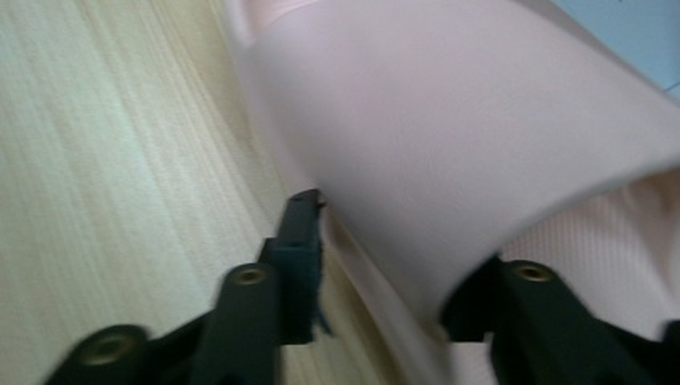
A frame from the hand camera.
further back: the spot at <579, 368> or the spot at <441, 294>	the spot at <441, 294>
the spot at <538, 233> depth	120 mm
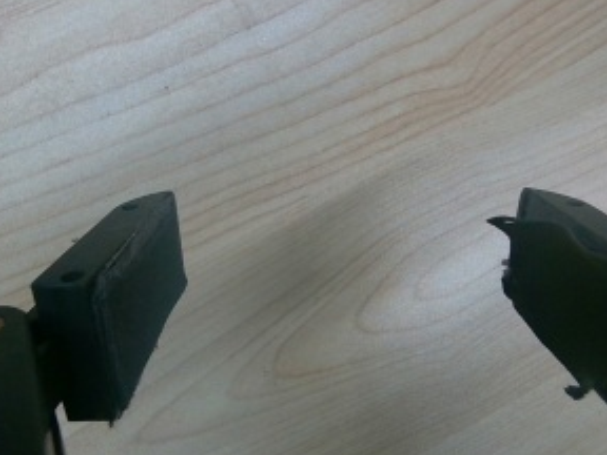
further back: the spot at <317, 342> or the spot at <152, 306>	the spot at <317, 342>
the spot at <487, 159> depth	151 mm
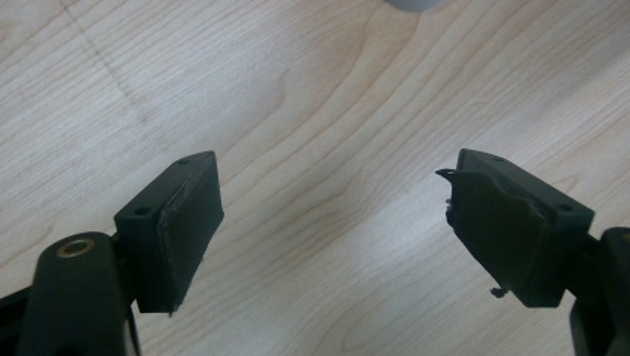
the spot at <436, 57> depth	170 mm
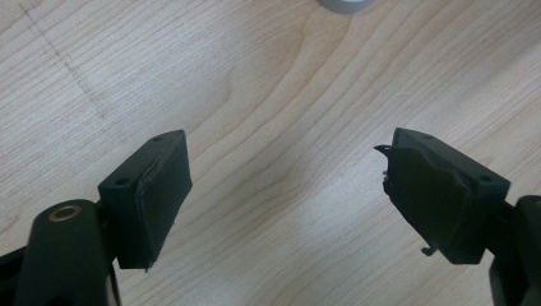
the spot at <422, 61> depth	168 mm
